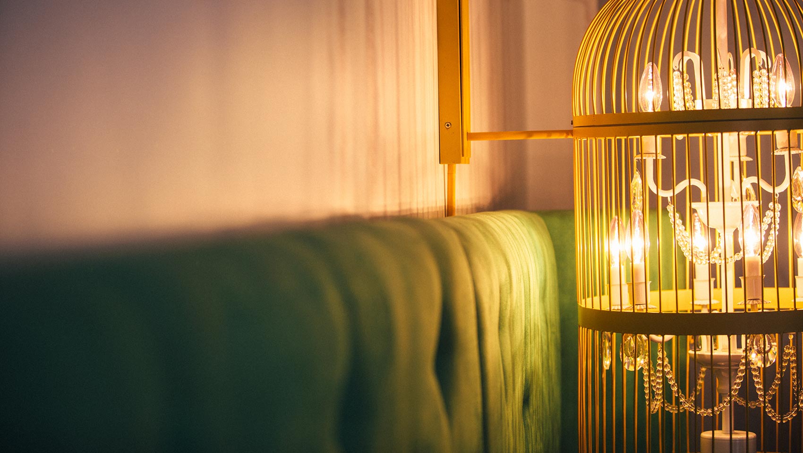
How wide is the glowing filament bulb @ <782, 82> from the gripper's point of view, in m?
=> 0.04 meters
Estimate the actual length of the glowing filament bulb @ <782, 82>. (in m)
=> 0.09 meters
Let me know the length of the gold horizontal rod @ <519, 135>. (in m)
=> 0.19 meters
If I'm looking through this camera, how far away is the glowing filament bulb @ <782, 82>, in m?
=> 2.06 meters
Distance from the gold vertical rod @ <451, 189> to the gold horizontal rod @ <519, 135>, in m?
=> 0.16 meters
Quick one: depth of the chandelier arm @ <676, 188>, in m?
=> 2.18 meters
